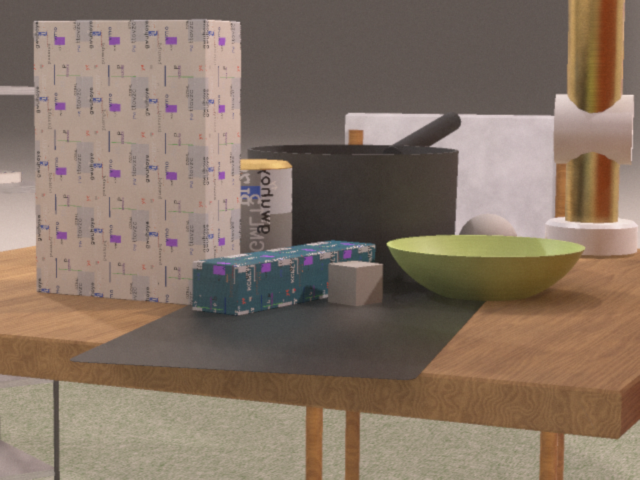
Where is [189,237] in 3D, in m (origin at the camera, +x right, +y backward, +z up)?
(-0.104, -1.232, 0.002)

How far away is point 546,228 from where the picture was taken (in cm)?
162.0

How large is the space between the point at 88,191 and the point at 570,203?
563 millimetres

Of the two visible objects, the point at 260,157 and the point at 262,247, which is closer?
the point at 262,247

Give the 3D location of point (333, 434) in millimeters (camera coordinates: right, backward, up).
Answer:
(35, -3964, -500)

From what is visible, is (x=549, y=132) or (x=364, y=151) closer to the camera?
(x=364, y=151)

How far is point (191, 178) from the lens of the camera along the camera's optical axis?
48.28 inches

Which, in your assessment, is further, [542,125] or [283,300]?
[542,125]

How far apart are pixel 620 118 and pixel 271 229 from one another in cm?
45.1

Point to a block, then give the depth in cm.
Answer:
(355,283), 124.1 cm

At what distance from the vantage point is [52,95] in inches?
50.32

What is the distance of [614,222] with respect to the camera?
1604mm

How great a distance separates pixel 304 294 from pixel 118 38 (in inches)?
10.08

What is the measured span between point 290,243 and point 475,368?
1.239ft

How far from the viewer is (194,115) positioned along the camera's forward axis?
1.220 metres

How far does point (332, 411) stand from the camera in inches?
166.68

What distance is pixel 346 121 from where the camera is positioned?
111.87 inches

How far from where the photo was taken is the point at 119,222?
1260 millimetres
